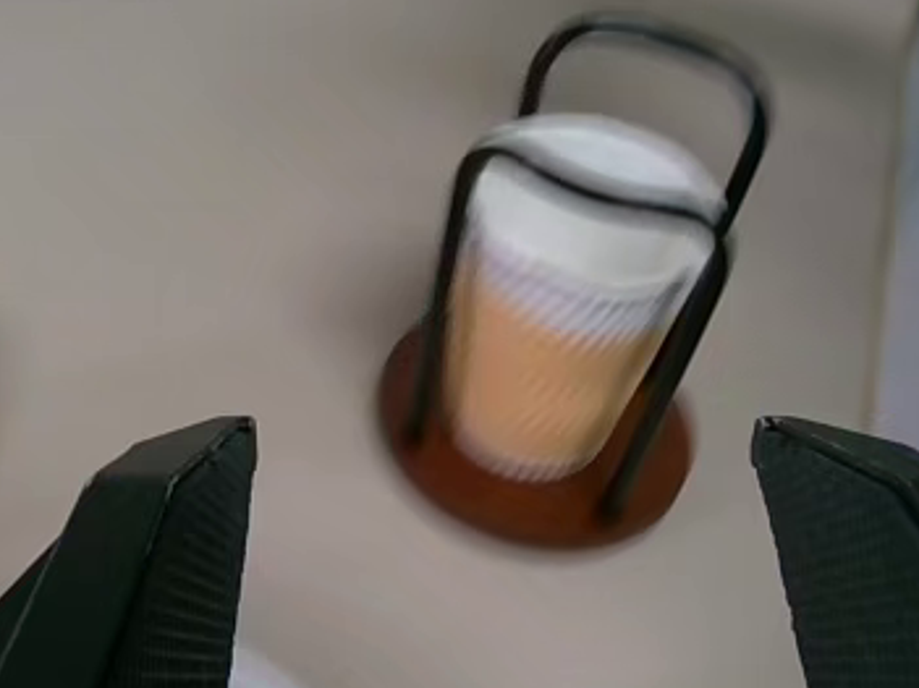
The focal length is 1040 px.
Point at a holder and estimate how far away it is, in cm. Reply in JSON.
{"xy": [606, 503], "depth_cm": 30.2}
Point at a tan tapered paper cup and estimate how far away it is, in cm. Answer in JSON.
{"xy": [569, 286], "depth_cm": 25.2}
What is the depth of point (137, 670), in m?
0.068
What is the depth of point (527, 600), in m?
0.295
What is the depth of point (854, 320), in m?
0.386
